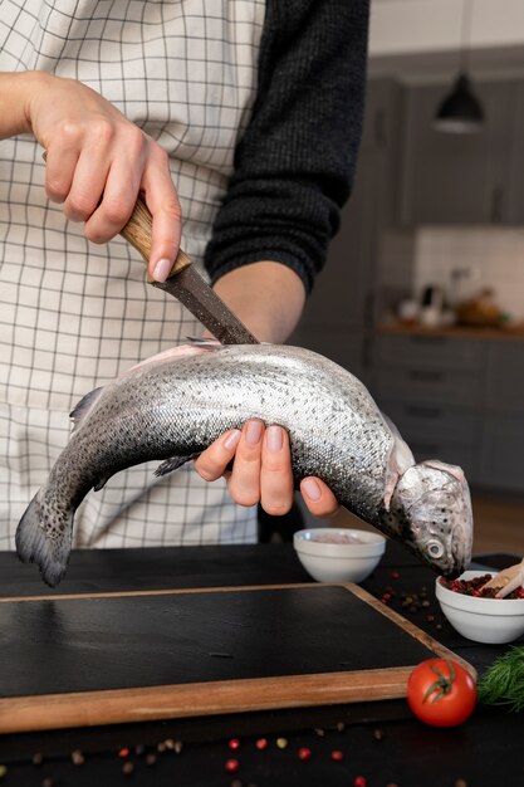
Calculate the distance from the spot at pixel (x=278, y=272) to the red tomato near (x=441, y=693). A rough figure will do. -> 2 ft.
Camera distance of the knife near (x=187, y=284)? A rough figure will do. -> 4 ft.
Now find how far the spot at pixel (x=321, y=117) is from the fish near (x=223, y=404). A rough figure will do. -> 2 ft.
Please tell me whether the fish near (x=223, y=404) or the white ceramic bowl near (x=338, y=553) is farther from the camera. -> The white ceramic bowl.
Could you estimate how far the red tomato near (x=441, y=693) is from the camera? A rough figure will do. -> 4 ft.
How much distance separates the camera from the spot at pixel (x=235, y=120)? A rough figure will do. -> 6 ft.
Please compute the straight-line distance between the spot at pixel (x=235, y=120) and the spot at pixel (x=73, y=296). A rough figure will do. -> 1 ft.
